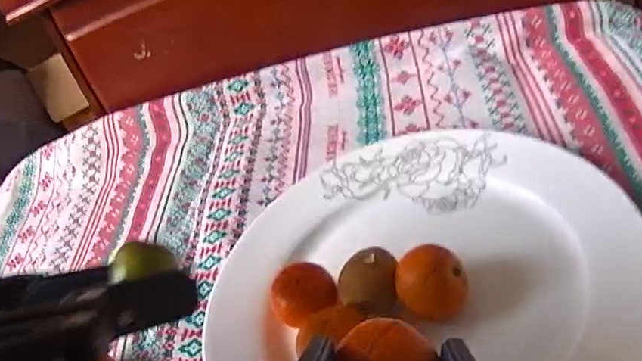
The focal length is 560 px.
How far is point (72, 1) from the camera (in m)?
0.364
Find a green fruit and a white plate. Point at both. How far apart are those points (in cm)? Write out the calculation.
Green fruit: at (368, 275), depth: about 24.4 cm
White plate: at (557, 250), depth: about 25.5 cm
Offset in the image plane: about 8.8 cm
Depth offset = 25.5 - 24.4 = 1.1 cm
Distance = sqrt(offset in the image plane^2 + depth offset^2) = sqrt(8.8^2 + 1.1^2) = 8.9 cm
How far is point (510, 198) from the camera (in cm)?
28.6
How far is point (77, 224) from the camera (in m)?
0.386
